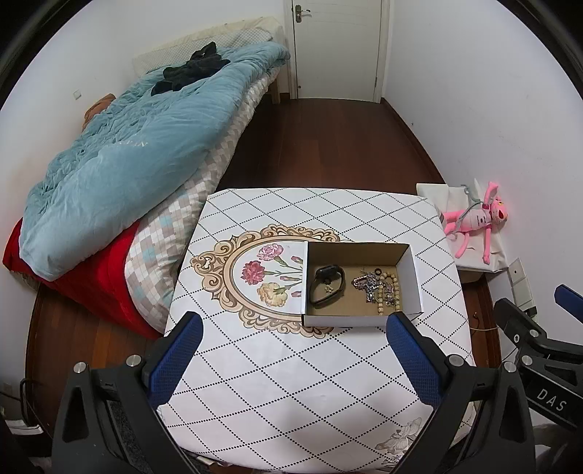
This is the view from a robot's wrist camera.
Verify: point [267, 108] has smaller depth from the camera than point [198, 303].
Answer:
No
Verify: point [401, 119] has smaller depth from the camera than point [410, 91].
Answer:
No
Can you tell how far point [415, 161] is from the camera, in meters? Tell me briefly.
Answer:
Estimated at 1.31 m.
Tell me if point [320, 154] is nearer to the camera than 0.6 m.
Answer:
No
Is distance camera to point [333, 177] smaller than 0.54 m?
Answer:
No
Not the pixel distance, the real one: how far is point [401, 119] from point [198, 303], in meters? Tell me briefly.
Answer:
~1.99 m
